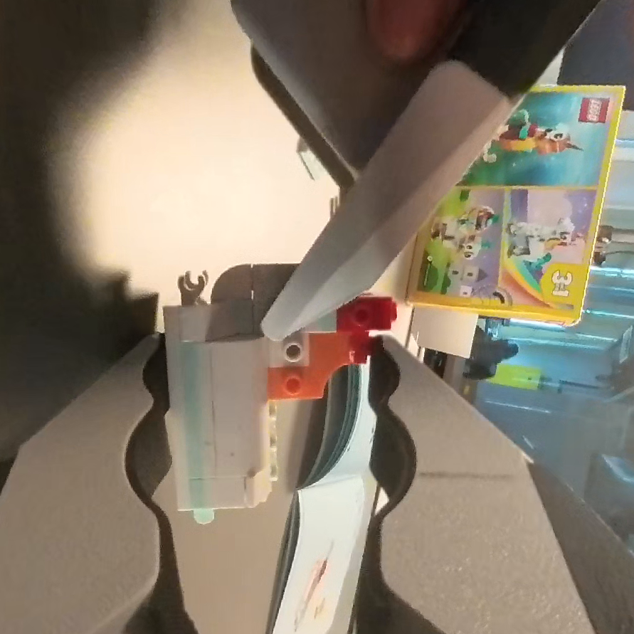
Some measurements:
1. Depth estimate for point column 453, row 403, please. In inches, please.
Somewhere near 4.3 in.
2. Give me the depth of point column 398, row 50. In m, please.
0.111 m or so.
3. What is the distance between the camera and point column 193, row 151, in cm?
Roughly 15.9 cm.
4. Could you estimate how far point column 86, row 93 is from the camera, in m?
0.118 m from the camera.
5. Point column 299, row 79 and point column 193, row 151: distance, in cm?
Approximately 5.2 cm.
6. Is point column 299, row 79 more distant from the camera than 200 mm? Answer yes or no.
no
